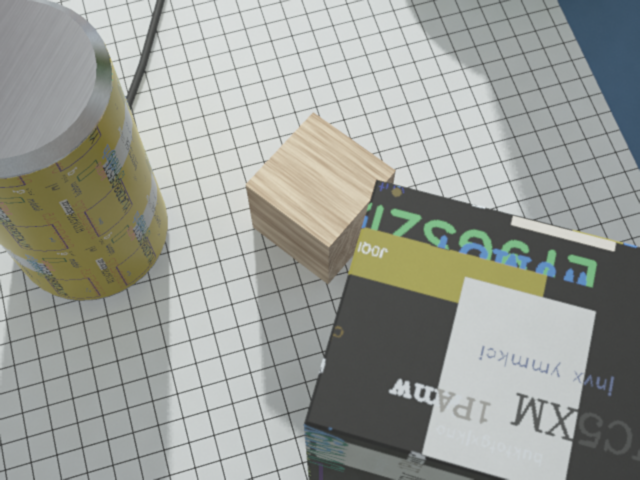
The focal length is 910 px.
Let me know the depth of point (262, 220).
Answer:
14.9 inches
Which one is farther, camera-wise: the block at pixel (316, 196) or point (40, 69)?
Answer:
The block at pixel (316, 196)
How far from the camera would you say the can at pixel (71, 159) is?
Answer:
11.1 inches
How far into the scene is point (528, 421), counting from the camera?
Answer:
8.2 inches
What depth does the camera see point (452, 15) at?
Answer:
17.3 inches
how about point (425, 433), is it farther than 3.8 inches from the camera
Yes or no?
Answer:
Yes
